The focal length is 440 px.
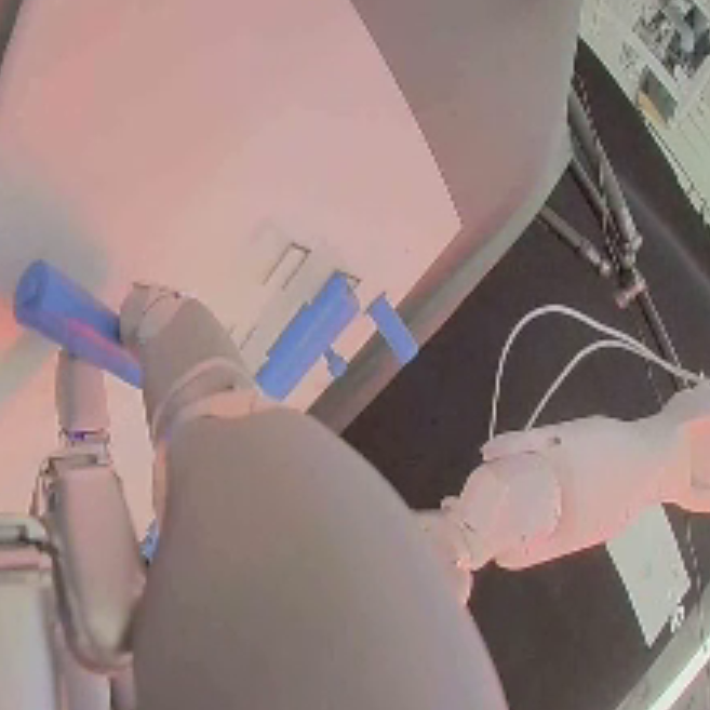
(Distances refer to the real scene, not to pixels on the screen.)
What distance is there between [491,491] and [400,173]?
0.906 ft

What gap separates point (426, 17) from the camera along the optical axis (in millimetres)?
163

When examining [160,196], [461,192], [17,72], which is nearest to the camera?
[17,72]

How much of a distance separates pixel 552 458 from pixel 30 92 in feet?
1.602

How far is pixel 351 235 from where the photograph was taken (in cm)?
23.6

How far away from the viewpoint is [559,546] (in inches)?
16.83

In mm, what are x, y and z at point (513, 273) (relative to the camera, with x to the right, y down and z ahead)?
(295, -122, 815)

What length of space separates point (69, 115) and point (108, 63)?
1.2 centimetres

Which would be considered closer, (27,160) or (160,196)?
(27,160)

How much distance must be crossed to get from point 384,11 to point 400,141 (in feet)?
0.226

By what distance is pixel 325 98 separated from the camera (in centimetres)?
14.6

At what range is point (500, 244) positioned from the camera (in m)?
0.700

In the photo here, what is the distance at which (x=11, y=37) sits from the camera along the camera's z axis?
0.059 metres

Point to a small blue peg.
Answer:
(82, 316)

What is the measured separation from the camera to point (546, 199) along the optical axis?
2.507 feet

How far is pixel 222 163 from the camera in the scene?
0.126 meters

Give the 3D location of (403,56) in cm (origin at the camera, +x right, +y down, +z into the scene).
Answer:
(2.5, -9.4, 16.7)

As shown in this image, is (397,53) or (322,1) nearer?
(322,1)
